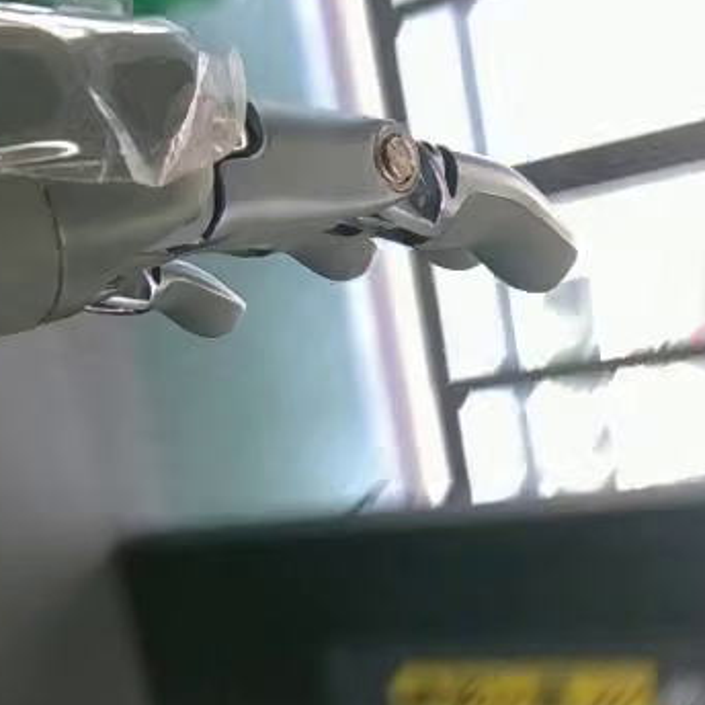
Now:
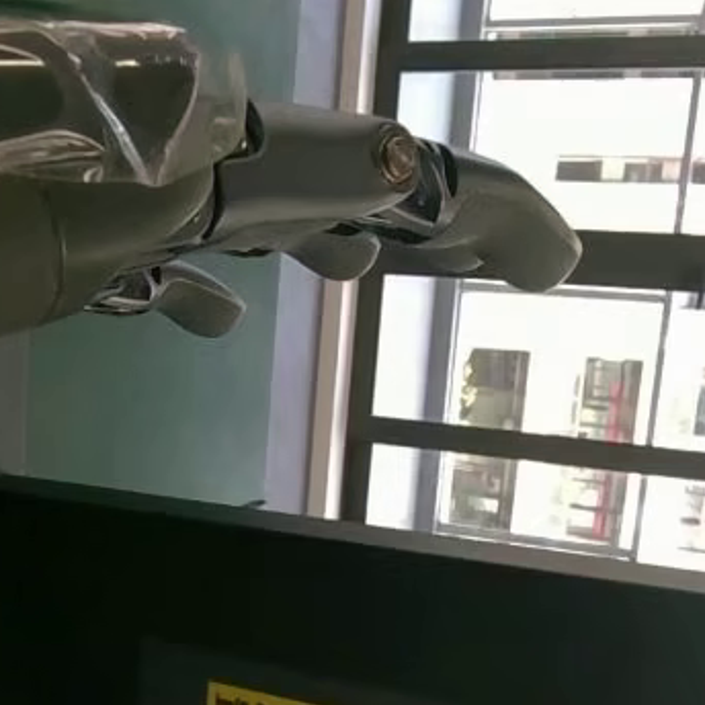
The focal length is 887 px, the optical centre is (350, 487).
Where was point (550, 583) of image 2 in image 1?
[695, 510]
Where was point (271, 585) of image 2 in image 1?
[429, 573]
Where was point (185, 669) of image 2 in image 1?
[367, 669]
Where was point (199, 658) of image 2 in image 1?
[379, 657]
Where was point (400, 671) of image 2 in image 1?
[570, 624]
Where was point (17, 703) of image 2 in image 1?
out of view
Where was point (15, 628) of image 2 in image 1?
[203, 665]
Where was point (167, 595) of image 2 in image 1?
[334, 604]
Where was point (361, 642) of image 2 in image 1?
[527, 606]
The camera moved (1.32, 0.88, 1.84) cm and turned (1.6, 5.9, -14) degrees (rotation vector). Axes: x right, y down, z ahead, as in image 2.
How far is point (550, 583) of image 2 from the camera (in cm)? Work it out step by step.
In image 1: (695, 510)
Lens distortion: small
Without the rotation = (695, 510) rotated by (-1.6, -5.9, 14) degrees = (577, 603)
Disparity in x = 577 - 550 = 27 px
Pixels from centre = 577 - 350 = 227 px
Depth = (focal length * move right - pixels from centre * move ahead) / disparity = (887 * 1.32 - 227 * 1.84) / 27 = (1170.84 - 417.68) / 27 = 753.16 / 27 = 27.9 cm
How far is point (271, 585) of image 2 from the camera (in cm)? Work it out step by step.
In image 1: (429, 573)
Lens distortion: small
Without the rotation = (429, 573) rotated by (-1.6, -5.9, 14) degrees = (312, 603)
Disparity in x = 312 - 271 = 41 px
Pixels from centre = 312 - 350 = -38 px
Depth = (focal length * move right - pixels from centre * move ahead) / disparity = (887 * 1.32 - (-38) * 1.84) / 41 = (1170.84 - (-69.92)) / 41 = 1240.76 / 41 = 30.3 cm
